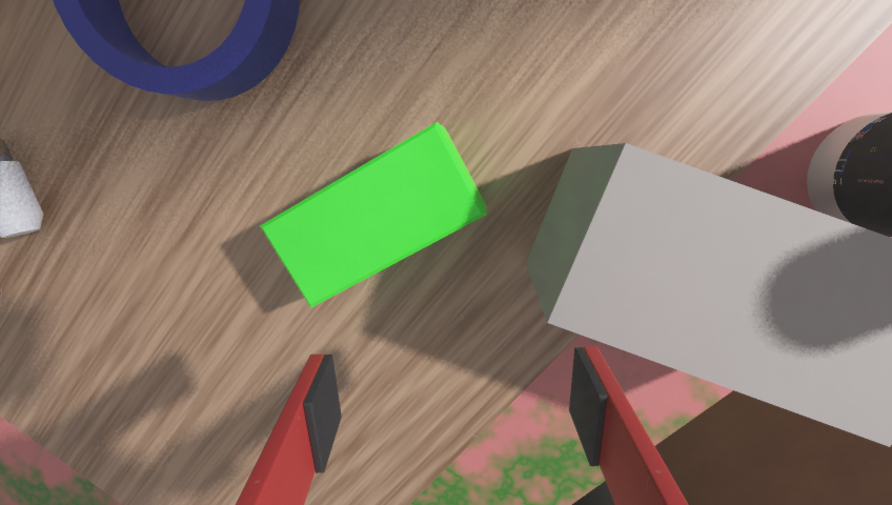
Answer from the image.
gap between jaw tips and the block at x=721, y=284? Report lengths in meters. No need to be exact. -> Close to 0.08 m.
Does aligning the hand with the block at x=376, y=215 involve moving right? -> nope
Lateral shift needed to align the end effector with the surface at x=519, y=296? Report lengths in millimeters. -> Probably 34 mm right.
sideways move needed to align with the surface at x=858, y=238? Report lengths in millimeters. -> Looks like 112 mm right.
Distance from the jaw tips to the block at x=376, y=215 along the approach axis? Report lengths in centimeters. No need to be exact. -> Roughly 7 cm.
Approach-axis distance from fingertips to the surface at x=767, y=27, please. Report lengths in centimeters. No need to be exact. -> Approximately 10 cm.
